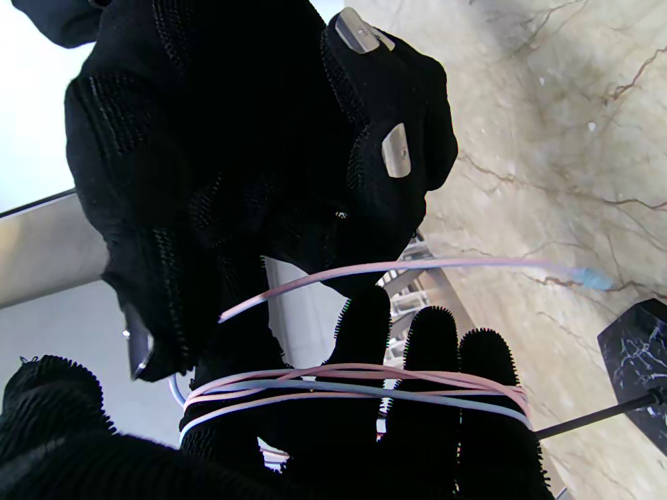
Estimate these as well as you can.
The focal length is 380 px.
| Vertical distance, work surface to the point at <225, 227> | 19.3 centimeters |
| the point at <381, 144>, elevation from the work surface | 14.0 centimeters |
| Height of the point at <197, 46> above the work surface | 17.9 centimeters |
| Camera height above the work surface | 16.1 centimeters |
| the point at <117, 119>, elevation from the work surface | 20.0 centimeters |
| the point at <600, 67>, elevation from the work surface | 0.0 centimeters |
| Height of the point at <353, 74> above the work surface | 14.1 centimeters |
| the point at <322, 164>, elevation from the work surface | 15.5 centimeters |
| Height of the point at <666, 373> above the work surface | 1.6 centimeters |
